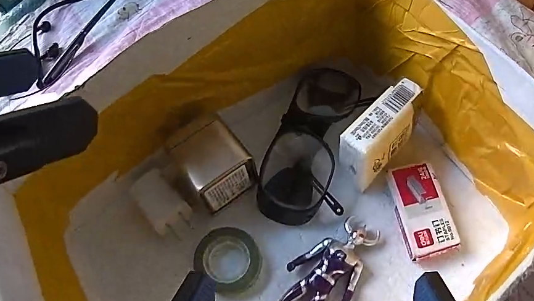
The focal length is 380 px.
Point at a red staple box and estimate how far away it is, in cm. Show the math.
Position in the image: (425, 211)
Endpoints: (408, 165), (437, 255)
Apparent size = sqrt((437 - 408)**2 + (255 - 165)**2) = 95 px
Physical size ~ 7.0 cm
Depth = focal length * physical size / apparent size = 380 * 7.0 / 95 = 28.0 cm
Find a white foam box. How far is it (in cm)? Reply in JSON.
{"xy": [24, 242], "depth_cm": 18.4}
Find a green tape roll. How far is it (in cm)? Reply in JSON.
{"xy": [229, 261], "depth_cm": 26.2}
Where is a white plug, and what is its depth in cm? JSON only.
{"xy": [156, 202], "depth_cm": 26.4}
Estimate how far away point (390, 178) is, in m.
0.28
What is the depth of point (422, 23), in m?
0.24
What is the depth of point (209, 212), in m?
0.28
